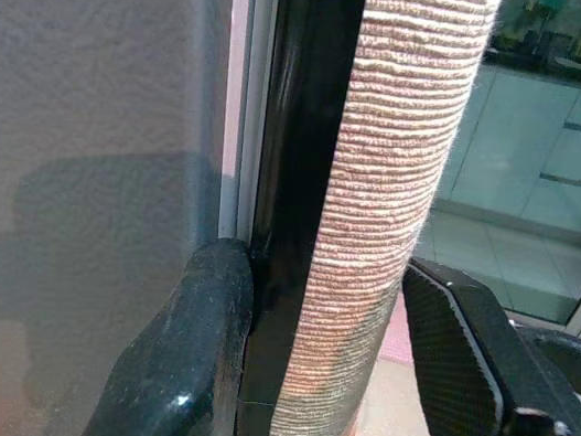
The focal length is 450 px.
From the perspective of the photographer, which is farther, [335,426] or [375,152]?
[335,426]

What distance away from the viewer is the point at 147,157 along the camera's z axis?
90mm

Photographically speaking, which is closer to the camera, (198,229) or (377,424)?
(198,229)

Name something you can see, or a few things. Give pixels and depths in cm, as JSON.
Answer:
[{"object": "fridge door", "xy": [307, 157], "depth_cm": 7.3}]

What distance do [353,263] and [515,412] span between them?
3.6 cm

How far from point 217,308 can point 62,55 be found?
55 mm

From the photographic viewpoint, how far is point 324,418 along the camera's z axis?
0.371 ft

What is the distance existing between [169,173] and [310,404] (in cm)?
6.5

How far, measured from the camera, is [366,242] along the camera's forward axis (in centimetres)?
8.2

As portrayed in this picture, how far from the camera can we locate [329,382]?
0.105 meters

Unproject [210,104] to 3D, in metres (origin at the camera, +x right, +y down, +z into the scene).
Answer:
(-0.015, -0.021, 0.084)

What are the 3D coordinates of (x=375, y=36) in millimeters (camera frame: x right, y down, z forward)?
(12, -26, 63)

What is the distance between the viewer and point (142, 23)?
0.250ft

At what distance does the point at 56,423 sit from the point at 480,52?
0.520 feet

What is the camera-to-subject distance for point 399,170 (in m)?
0.077

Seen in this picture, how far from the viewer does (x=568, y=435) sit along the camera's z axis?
5.4cm

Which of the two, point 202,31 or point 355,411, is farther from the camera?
point 355,411

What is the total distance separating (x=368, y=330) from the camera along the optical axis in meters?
0.097
